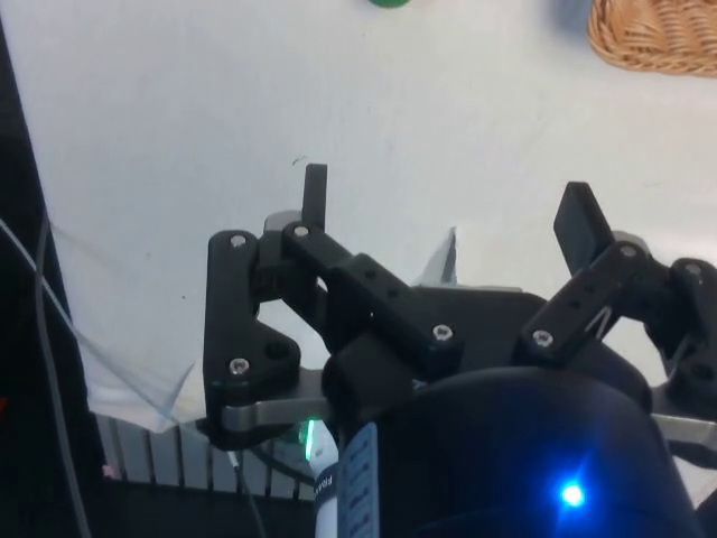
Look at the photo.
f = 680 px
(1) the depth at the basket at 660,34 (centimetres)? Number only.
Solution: 45.1
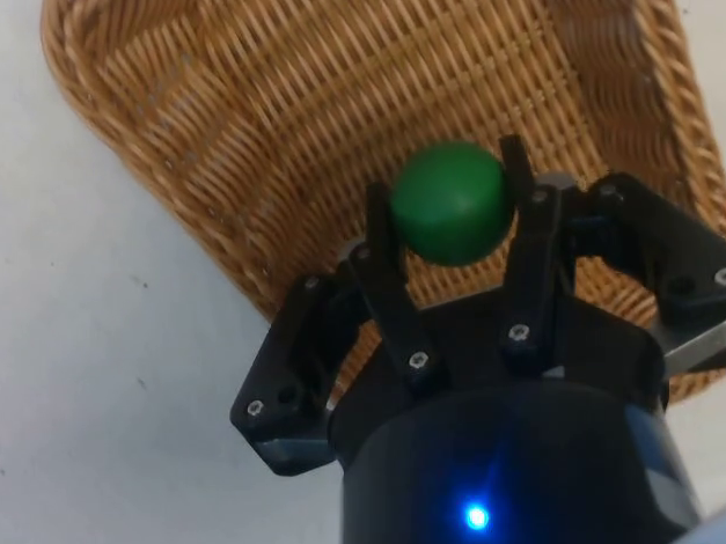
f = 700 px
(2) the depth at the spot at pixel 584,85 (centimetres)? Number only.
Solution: 29.4
